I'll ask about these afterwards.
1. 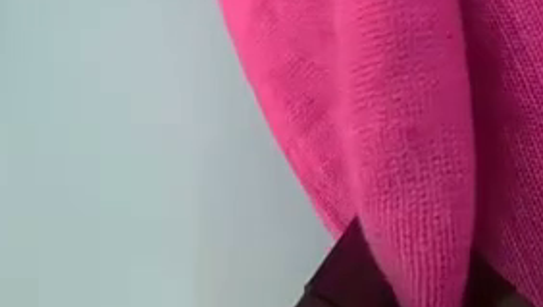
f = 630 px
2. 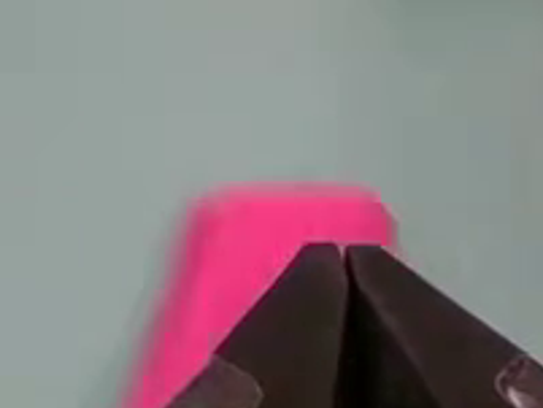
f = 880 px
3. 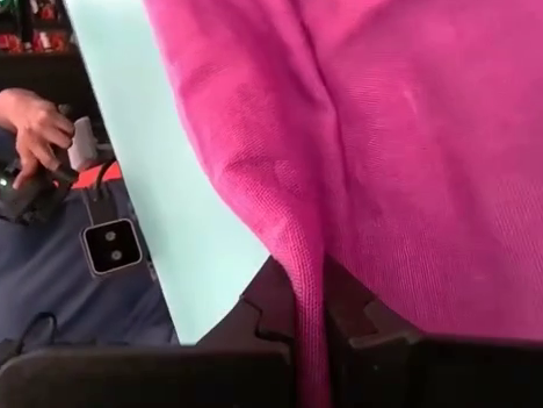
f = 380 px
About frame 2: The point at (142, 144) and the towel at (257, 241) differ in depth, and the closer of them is the towel at (257, 241).
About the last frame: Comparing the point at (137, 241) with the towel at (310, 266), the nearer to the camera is the towel at (310, 266).
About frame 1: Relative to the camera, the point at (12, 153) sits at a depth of 0.262 m.
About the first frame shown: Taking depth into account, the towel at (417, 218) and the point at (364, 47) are 0.028 m apart.
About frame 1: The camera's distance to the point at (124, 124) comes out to 0.214 m.
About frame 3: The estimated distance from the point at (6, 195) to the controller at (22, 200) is 0.019 m.
